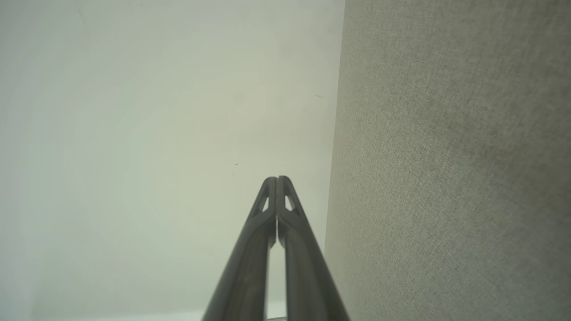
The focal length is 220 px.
Q1. Let me know the depth of point x=128, y=123.
A1. The camera sees point x=128, y=123 at a depth of 395 mm.

